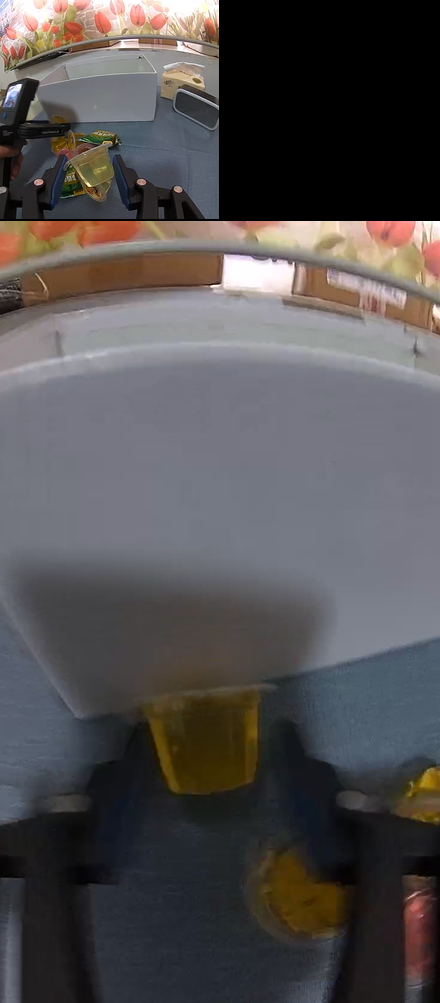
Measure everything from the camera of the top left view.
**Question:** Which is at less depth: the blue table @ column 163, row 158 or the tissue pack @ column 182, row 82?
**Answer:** the blue table

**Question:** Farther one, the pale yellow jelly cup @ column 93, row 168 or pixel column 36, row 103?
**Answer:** pixel column 36, row 103

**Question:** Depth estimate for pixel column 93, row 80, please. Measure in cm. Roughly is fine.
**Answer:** 25cm

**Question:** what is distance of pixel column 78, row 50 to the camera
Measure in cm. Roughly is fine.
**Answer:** 59cm

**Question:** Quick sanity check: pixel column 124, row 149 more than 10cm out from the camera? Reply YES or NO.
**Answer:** YES

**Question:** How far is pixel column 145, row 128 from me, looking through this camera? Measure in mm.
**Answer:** 277mm

